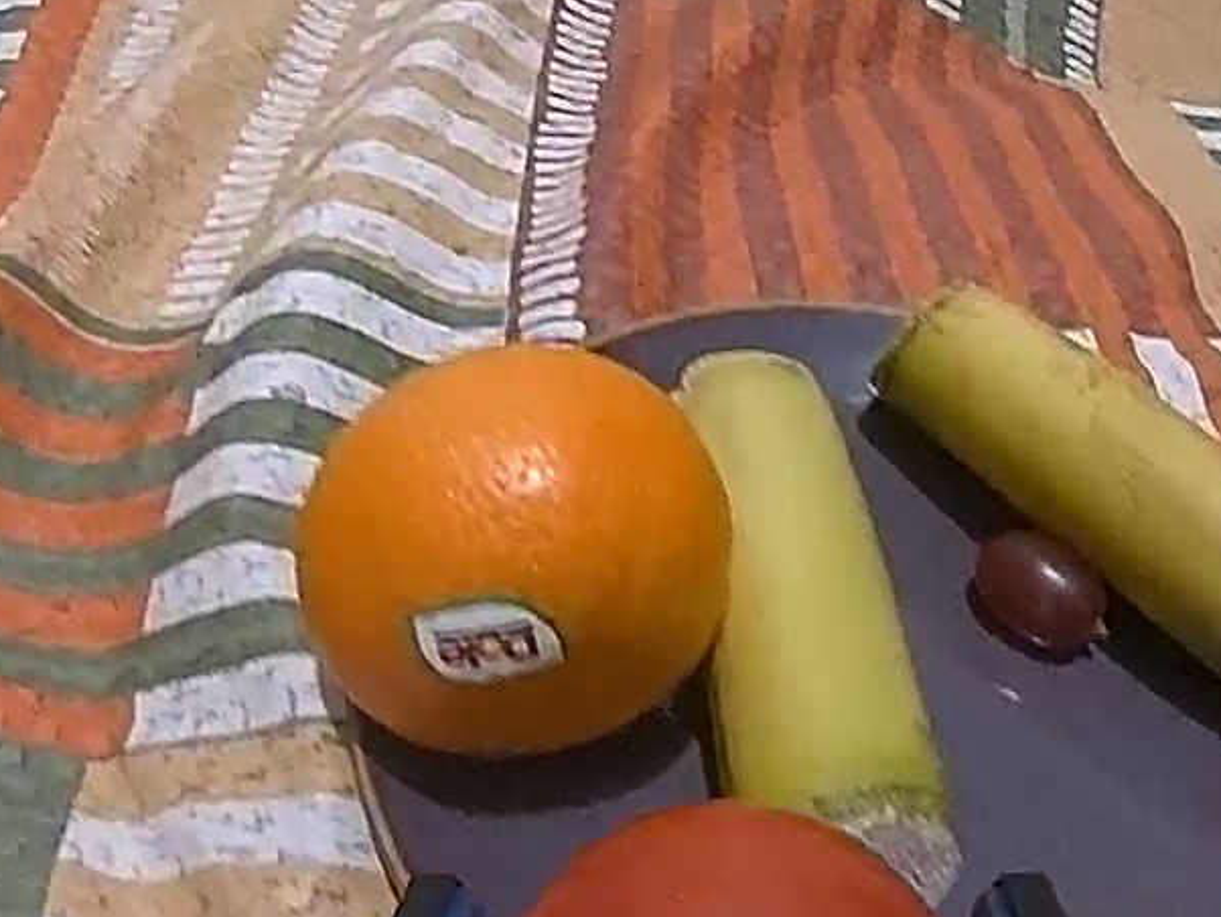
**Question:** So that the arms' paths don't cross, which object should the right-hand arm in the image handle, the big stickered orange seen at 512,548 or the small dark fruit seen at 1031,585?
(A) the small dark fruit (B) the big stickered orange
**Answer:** A

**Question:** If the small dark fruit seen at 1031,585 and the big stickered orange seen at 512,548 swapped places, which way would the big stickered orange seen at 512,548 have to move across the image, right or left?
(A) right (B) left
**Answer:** A

